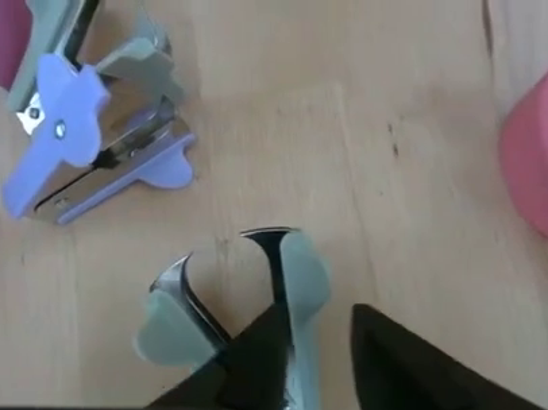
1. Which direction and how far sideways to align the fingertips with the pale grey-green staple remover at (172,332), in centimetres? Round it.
left by 4 centimetres
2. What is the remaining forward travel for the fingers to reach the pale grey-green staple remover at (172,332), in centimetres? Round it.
2 centimetres
